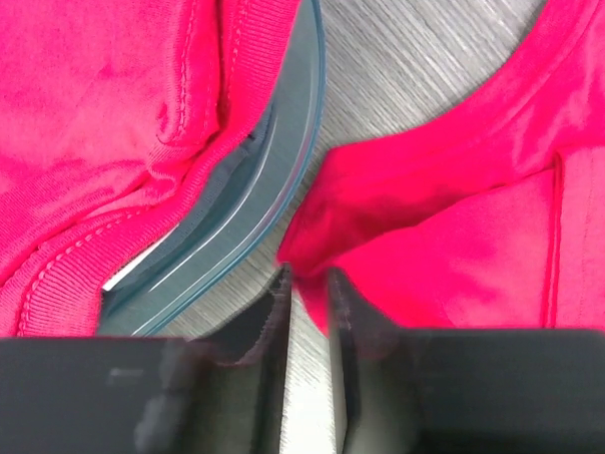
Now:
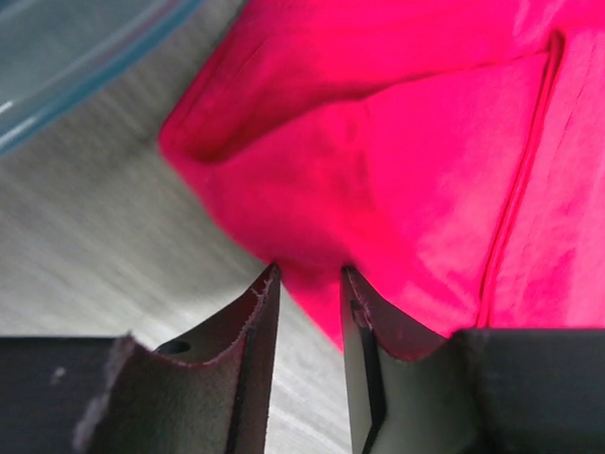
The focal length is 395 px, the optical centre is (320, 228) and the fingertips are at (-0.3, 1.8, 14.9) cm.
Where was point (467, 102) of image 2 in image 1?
[487, 216]
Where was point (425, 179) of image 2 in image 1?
[458, 278]
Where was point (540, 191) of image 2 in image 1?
[575, 279]
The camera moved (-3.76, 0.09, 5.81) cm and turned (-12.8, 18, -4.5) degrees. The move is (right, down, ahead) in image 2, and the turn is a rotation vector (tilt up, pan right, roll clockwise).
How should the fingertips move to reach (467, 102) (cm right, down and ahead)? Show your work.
Same point in image 1: (487, 216)
Lens distortion: small
Corrected for the turn = (487, 216) rotated by (12.8, -18, 4.5) degrees = (360, 137)
Shift in x = 360 - 467 = -107 px
Pixels from centre = 360 - 320 = 40 px
Depth = (focal length · move right - pixels from centre · move ahead) / shift = (395 · (-3.76) - 40 · 5.81) / (-107) = (-1485.2 - 232.4) / (-107) = -1717.6 / (-107) = 16.1 cm
Right of the camera = (x - centre x) · depth / focal length = (467 - 320) · 16.1 / 395 = 6.0 cm
Down from the camera = (y - centre y) · depth / focal length = (102 - 228) · 16.1 / 395 = -5.1 cm
From the fingertips = (right, down, depth) - fingertips = (6.0, -5.1, 16.1) - (-0.3, 1.8, 14.9) = (6.3, -6.9, 1.2) cm
Between the fingers? no
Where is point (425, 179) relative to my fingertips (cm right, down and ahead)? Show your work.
Same point in image 1: (458, 278)
Lens distortion: small
Corrected for the turn = (458, 278) rotated by (12.8, -18, 4.5) degrees = (327, 194)
Shift in x = 327 - 425 = -98 px
Pixels from centre = 327 - 320 = 7 px
Depth = (focal length · move right - pixels from centre · move ahead) / shift = (395 · (-3.76) - 7 · 5.81) / (-98) = (-1485.2 - 40.67) / (-98) = -1525.87 / (-98) = 15.6 cm
Right of the camera = (x - centre x) · depth / focal length = (425 - 320) · 15.6 / 395 = 4.1 cm
Down from the camera = (y - centre y) · depth / focal length = (179 - 228) · 15.6 / 395 = -1.9 cm
From the fingertips = (right, down, depth) - fingertips = (4.1, -1.9, 15.6) - (-0.3, 1.8, 14.9) = (4.4, -3.7, 0.7) cm
Between the fingers? no
